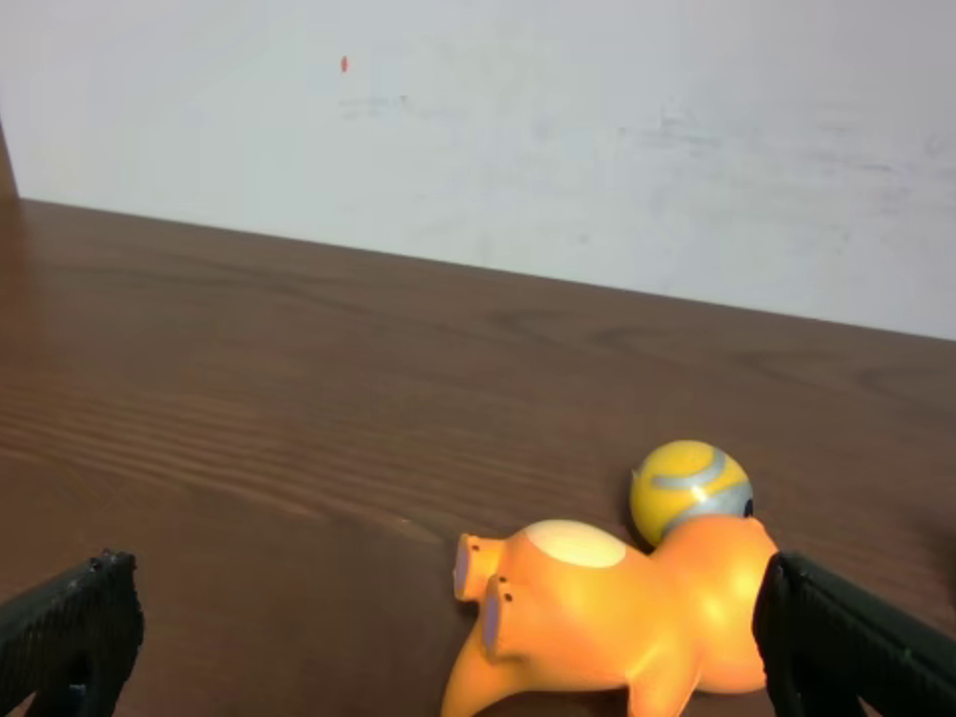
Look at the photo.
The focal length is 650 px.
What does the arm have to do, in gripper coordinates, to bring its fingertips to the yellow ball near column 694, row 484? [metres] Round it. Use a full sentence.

The fingertips will meet the yellow ball near column 694, row 484 after a gripper-frame move of 0.12 metres to the right, 0.11 metres down and 0.17 metres forward.

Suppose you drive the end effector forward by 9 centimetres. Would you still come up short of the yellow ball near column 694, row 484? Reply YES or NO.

YES

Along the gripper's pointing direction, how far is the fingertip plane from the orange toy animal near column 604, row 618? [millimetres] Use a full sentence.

The gripper's remaining advance to be level with the orange toy animal near column 604, row 618 is 88 millimetres.

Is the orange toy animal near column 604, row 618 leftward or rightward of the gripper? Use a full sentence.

Relative to my fingers, the orange toy animal near column 604, row 618 is on my right.

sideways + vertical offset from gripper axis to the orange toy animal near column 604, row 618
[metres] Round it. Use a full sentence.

The in-plane displacement from the gripper axis to the orange toy animal near column 604, row 618 amounts to 0.06 metres to the right and 0.10 metres down.

